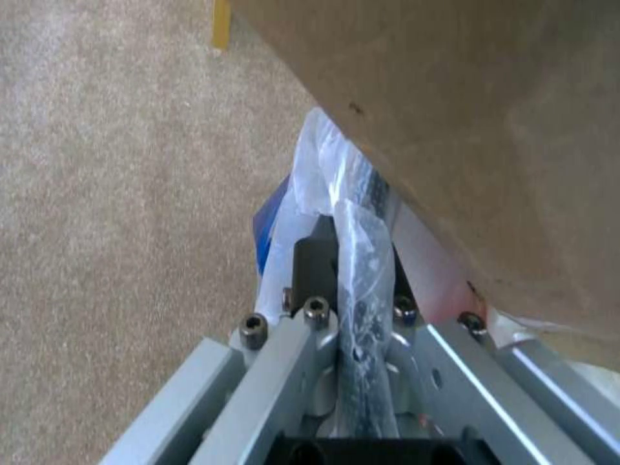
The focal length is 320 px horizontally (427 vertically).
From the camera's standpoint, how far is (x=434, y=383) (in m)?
0.084

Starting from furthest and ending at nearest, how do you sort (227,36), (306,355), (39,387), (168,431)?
(227,36) → (39,387) → (306,355) → (168,431)

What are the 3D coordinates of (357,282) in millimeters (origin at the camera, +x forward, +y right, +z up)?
(100, 16, -12)

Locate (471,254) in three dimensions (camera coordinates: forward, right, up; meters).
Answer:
(0.101, 0.053, -0.005)

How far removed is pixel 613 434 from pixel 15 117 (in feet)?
1.870

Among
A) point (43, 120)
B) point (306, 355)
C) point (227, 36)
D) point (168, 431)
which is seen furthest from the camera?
point (227, 36)

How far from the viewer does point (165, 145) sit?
1.467 ft

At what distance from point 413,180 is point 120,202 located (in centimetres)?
42.3

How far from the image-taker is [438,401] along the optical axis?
83 mm

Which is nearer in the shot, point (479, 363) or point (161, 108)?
point (479, 363)

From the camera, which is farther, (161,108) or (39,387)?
(161,108)

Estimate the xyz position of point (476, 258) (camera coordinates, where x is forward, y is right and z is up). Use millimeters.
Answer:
(101, 54, -6)

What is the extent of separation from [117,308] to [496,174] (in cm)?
41.3

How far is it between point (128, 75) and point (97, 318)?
0.269 metres

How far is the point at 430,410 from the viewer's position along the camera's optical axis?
8.7 cm

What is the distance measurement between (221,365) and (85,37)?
54.8 centimetres

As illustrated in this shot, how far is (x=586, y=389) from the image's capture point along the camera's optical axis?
0.228ft

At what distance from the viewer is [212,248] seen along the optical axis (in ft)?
1.398

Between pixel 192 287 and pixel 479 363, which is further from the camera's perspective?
pixel 192 287

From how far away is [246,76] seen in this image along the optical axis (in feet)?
1.727

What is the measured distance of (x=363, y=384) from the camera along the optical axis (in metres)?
0.092

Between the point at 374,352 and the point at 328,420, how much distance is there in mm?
22

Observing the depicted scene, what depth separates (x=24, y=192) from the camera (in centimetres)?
37.7
